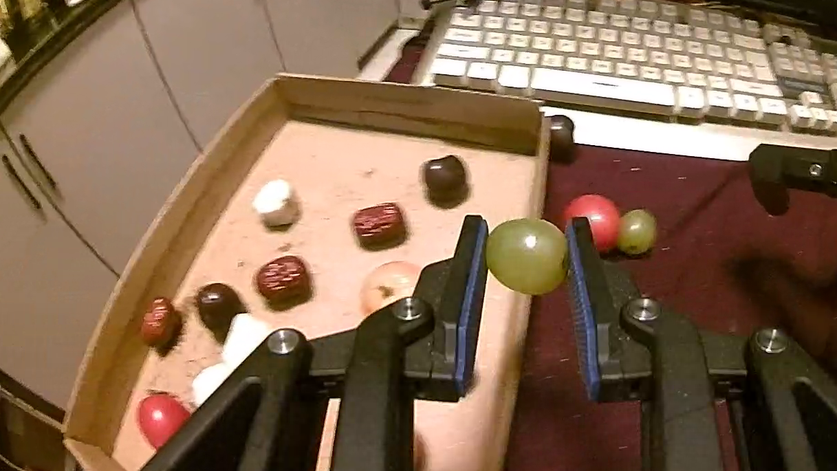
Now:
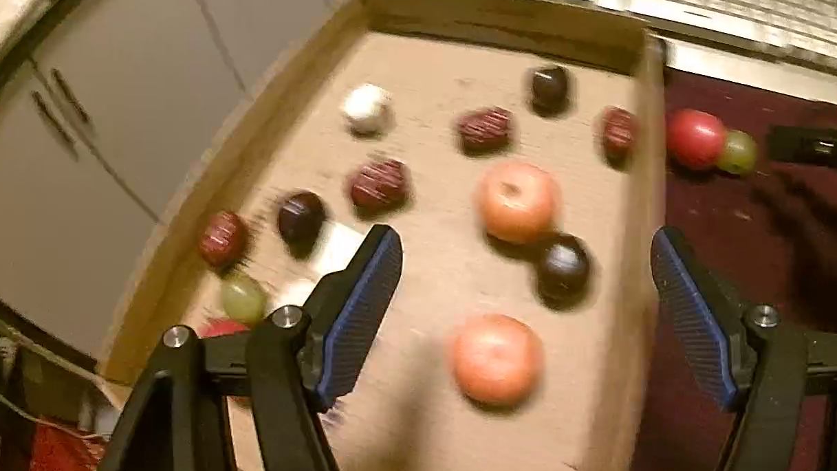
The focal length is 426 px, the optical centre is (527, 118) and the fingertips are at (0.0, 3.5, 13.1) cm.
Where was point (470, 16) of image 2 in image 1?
[372, 105]
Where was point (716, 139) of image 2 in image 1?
[607, 224]
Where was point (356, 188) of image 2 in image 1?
[260, 282]
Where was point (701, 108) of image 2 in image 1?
[599, 188]
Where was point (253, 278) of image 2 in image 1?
[184, 356]
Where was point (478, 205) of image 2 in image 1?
[362, 303]
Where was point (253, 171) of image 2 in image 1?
[181, 261]
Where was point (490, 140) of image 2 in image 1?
[381, 234]
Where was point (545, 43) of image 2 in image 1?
[446, 128]
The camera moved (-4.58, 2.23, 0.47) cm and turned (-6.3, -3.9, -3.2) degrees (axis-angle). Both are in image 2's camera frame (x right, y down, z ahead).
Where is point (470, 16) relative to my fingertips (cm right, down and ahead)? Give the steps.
In image 1: (372, 105)
Lens distortion: too large to triangulate
Depth ≈ 26.9 cm
Right of the camera ≈ -3.7 cm
Down from the camera ≈ -6.6 cm
Offset = (right, down, depth) − fingertips = (-3.7, -6.6, 26.9) − (0.0, 3.5, 13.1) = (-3.7, -10.1, 13.8) cm
Between the fingers? no
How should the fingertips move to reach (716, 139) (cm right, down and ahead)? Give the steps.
In image 1: (607, 224)
Lens distortion: too large to triangulate
Depth ≈ 20.3 cm
Right of the camera ≈ 9.7 cm
Down from the camera ≈ 1.1 cm
Offset = (right, down, depth) − fingertips = (9.7, 1.1, 20.3) − (0.0, 3.5, 13.1) = (9.7, -2.4, 7.2) cm
Between the fingers? no
